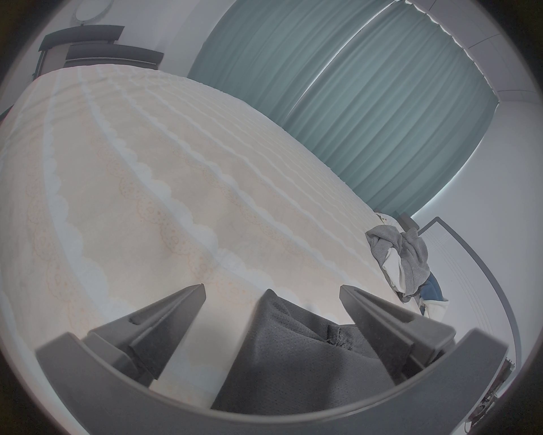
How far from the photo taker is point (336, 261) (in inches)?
7.65

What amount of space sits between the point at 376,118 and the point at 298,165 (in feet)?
4.26

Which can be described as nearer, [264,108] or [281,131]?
[281,131]

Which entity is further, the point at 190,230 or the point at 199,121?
the point at 199,121

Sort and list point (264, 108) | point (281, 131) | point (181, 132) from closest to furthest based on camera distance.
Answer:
point (181, 132) < point (281, 131) < point (264, 108)

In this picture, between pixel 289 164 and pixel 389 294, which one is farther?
pixel 289 164

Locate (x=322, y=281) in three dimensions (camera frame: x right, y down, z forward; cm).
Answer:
(5.7, 7.1, 15.0)

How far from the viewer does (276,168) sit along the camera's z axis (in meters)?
0.30

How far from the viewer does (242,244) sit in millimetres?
123

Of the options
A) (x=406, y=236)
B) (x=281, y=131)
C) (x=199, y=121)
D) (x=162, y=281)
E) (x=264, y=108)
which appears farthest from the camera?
(x=264, y=108)

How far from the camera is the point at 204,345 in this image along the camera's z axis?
2.37 inches

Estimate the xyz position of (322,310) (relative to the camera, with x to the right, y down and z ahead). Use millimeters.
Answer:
(50, 89, 123)

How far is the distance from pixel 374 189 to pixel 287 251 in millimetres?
1604

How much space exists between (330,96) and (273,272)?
63.44 inches

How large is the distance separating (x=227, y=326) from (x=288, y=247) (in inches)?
3.92

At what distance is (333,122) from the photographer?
46.56 inches

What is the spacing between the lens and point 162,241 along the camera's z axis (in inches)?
3.30

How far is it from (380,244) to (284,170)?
0.33 meters

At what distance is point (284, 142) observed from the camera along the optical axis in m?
0.61

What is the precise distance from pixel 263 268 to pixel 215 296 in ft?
0.15

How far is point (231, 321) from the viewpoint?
7.8 cm

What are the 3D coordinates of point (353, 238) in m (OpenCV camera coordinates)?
(0.187, 0.046, 0.306)

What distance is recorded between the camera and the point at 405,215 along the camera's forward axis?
1.24 metres
